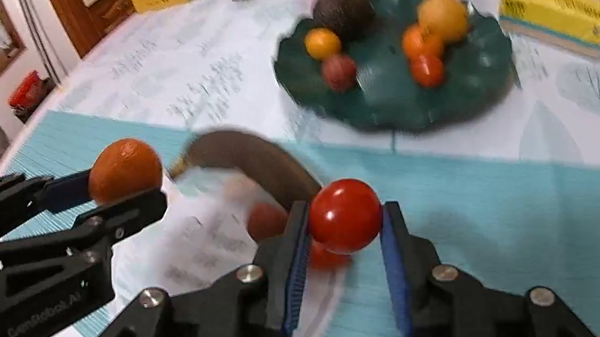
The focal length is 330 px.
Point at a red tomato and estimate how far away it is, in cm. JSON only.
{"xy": [344, 215], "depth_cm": 10.6}
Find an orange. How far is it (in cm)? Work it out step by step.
Position in the image: (416, 41)
Opposite edges: (401, 42), (441, 39)
Apparent size = √((441 - 401)² + (42 - 39)²) = 40 px
Real size ≈ 3.8 cm
Distance from the camera = focal length · real size / apparent size = 330 · 3.8 / 40 = 31.4 cm
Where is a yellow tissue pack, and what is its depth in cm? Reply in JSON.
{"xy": [553, 2], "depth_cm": 29.2}
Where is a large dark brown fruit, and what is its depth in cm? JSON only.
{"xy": [344, 12], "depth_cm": 33.4}
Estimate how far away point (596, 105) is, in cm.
24.8
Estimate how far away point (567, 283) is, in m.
0.154
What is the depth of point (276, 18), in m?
0.451
